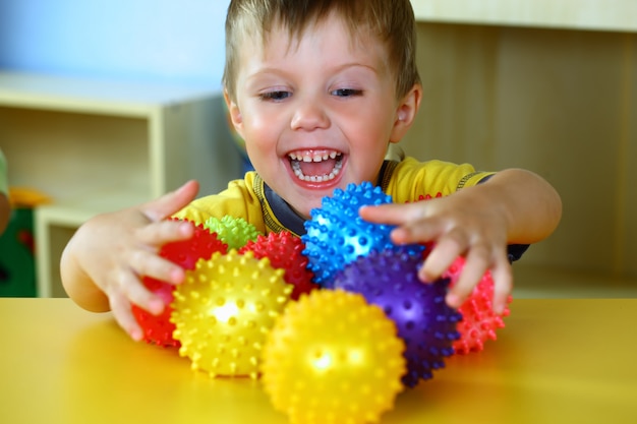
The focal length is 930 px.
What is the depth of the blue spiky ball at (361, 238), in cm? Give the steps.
Edges: (314, 279), (424, 247)
Real size ≈ 8.5 cm
Size in pixels = √((424 − 314)² + (279 − 247)²) = 115 px
Depth = focal length × real size / size in pixels = 930 × 8.5 / 115 = 68.7 cm
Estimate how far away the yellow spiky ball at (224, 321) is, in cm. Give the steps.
Edges: (232, 249), (232, 376)
Real size ≈ 8.4 cm
Size in pixels = 376 − 249 = 127 px
Depth = focal length × real size / size in pixels = 930 × 8.4 / 127 = 61.5 cm
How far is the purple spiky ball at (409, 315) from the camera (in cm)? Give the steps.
Edges: (357, 260), (442, 367)
Real size ≈ 8.7 cm
Size in pixels = √((442 − 357)² + (367 − 260)²) = 137 px
Depth = focal length × real size / size in pixels = 930 × 8.7 / 137 = 59.1 cm
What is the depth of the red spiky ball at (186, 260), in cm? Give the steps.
Edges: (203, 227), (145, 341)
Real size ≈ 9.4 cm
Size in pixels = √((203 − 145)² + (341 − 227)²) = 128 px
Depth = focal length × real size / size in pixels = 930 × 9.4 / 128 = 68.3 cm
